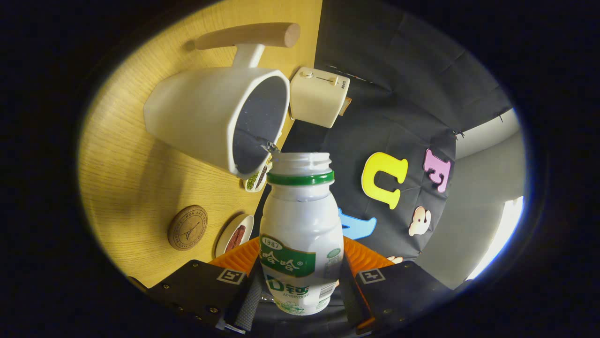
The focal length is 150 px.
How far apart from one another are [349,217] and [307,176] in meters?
0.753

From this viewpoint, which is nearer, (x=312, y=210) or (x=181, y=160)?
(x=312, y=210)

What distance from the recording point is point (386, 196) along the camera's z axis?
0.780m

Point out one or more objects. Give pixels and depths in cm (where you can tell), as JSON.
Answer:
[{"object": "bottle", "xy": [300, 234], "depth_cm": 7.6}, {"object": "small dish", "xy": [234, 234]}, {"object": "cup", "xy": [211, 117], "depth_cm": 5.0}, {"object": "table", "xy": [126, 188]}, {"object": "cream toaster", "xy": [318, 96], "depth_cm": 35.2}, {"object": "wooden handle", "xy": [248, 36]}]

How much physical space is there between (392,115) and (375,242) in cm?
93.3

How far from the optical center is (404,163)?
81.1 cm

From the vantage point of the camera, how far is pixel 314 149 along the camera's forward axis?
2.495 ft

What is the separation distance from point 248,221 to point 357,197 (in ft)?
1.894

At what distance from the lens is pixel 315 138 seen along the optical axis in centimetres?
76.6

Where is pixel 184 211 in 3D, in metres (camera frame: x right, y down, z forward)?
(-0.152, 0.053, 0.149)

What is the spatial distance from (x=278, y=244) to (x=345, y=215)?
0.730 m

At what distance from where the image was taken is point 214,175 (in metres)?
0.216

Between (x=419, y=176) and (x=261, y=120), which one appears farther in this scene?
(x=419, y=176)

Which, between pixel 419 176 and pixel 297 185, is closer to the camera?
pixel 297 185

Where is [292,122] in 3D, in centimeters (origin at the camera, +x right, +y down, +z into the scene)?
(-4.8, -26.7, 63.9)

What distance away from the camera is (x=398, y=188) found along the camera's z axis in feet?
2.600

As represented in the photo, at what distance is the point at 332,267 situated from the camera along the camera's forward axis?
0.276 feet

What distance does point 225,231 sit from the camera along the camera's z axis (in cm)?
28.0
